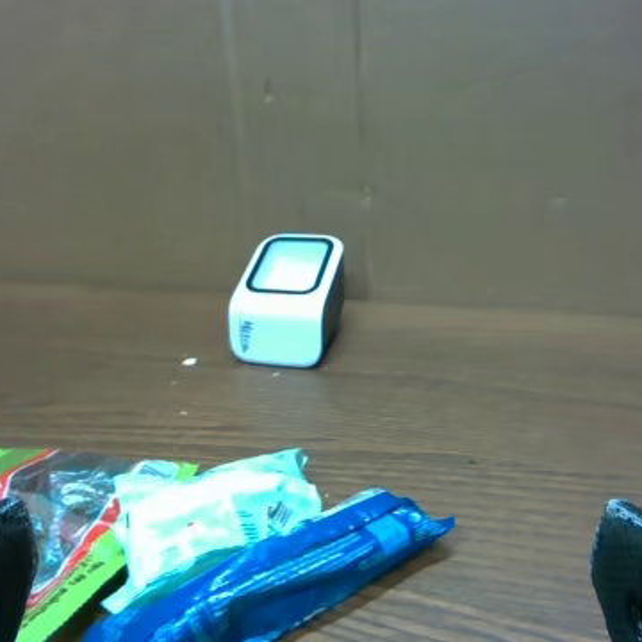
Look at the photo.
Input: how far is the green snack bag @ (68, 484) off the gripper centerline, left or right (cm)?
Output: 15 centimeters to the left, more or less.
Input: Quick sanity check: is the blue wrapper @ (302, 569) closer than 40 centimeters to the end effector tips?
Output: Yes.
Input: Along the gripper's forward direction, how far do the fingertips have left to the green snack bag @ (68, 484) (cm)?
Output: I'd say 20 centimeters.
